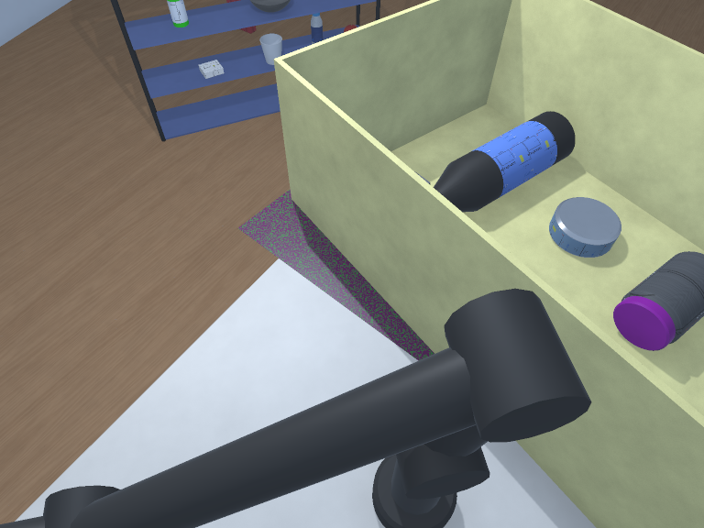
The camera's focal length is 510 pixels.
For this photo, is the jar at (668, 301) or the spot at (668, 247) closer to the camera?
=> The jar at (668, 301) is closest.
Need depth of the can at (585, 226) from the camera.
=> Somewhere near 0.664 meters.
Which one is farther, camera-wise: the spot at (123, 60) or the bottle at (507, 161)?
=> The spot at (123, 60) is farther.
